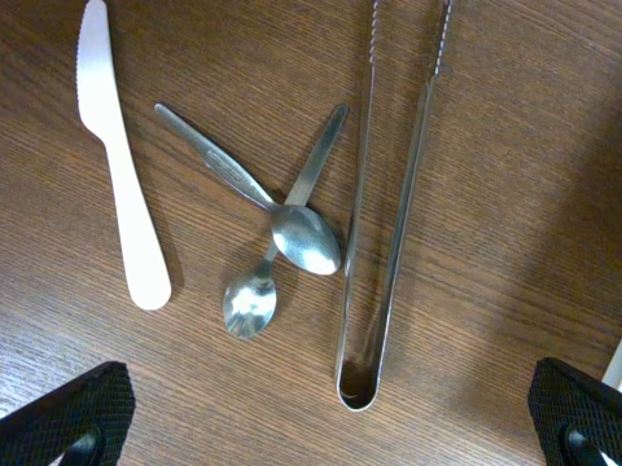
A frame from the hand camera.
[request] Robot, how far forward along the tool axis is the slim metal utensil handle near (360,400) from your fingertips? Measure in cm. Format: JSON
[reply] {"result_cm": 9.6}
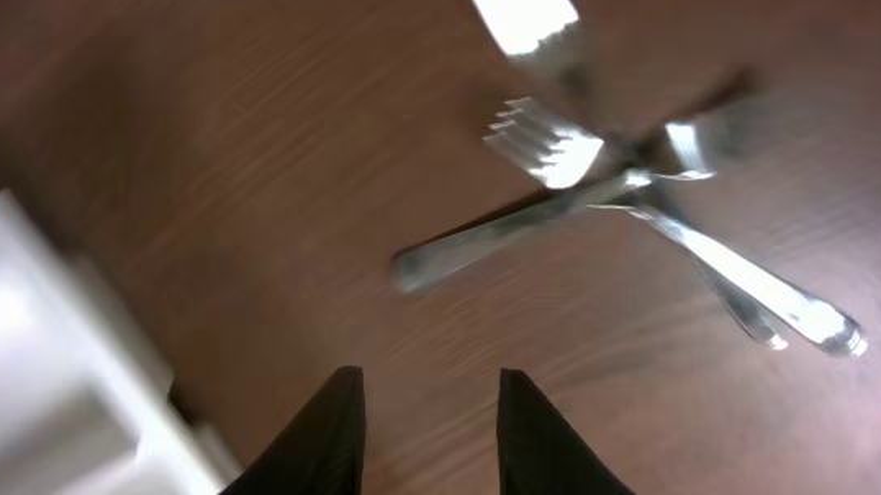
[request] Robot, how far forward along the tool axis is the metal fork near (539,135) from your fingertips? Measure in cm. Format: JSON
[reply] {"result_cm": 15.4}
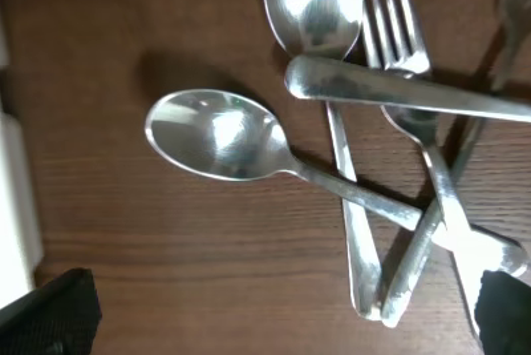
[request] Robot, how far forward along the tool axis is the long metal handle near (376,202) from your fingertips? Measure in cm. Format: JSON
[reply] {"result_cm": 10.6}
